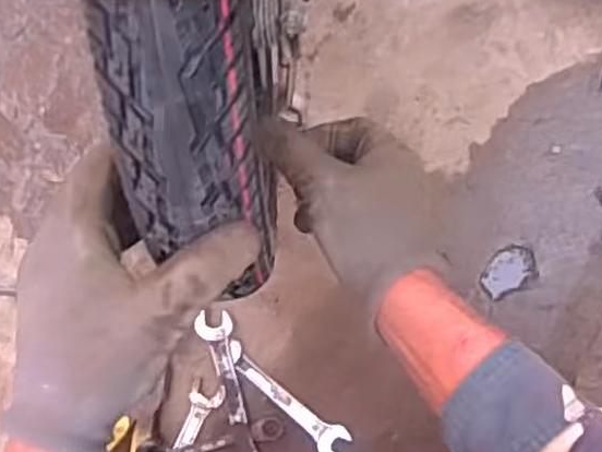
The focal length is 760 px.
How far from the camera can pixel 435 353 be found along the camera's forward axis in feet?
1.359

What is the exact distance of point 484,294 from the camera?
681mm

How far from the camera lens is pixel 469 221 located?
0.689 m

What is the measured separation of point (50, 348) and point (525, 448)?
241mm

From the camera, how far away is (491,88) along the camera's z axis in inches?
27.69

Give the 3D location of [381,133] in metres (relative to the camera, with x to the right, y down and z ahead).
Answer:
(0.049, -0.054, 0.487)

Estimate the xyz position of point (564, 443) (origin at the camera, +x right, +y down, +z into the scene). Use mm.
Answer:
(133, 111, 374)

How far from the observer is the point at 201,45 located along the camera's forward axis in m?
0.299

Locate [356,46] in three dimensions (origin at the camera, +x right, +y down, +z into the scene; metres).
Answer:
(0.049, -0.158, 0.723)

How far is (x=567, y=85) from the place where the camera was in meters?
0.693

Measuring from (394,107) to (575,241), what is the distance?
0.656 ft

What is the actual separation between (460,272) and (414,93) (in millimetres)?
167

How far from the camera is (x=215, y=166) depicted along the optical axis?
0.323 m

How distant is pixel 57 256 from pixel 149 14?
0.124 metres

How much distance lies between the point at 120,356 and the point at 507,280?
0.433 m

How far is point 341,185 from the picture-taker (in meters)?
0.451

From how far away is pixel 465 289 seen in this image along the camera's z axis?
683 mm

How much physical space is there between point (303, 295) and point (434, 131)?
0.188 m
